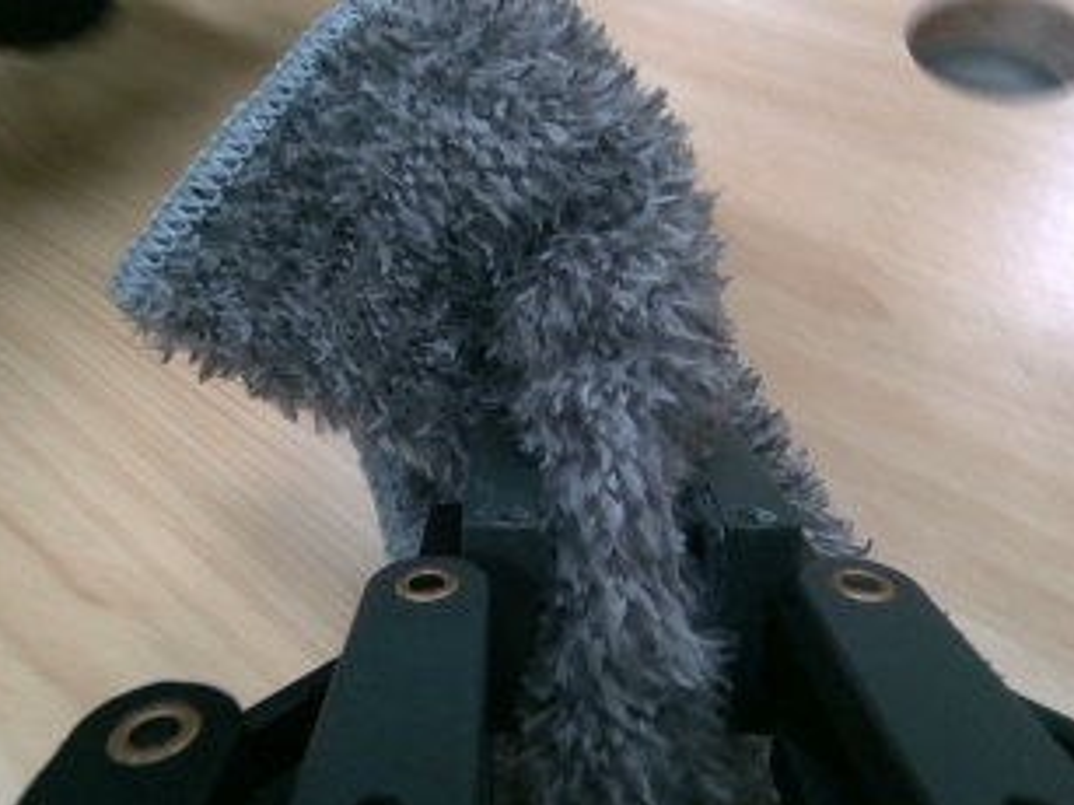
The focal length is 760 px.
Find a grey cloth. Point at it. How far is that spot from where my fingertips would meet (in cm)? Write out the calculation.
Where the fingertips would meet: at (597, 463), depth: about 11.2 cm
Grey cloth: at (421, 253), depth: about 8.7 cm
Forward = object depth - fingertip depth = 8.7 - 11.2 = -2.5 cm
Right of the fingertips: about -2.2 cm
Down from the fingertips: about -2.5 cm
Distance = sqrt(forward^2 + right^2 + down^2) = sqrt((-2.5)^2 + (-2.2)^2 + (-2.5)^2) = 4.2 cm
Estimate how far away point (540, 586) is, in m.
0.076
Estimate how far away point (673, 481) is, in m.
0.081
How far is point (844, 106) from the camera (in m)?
0.207
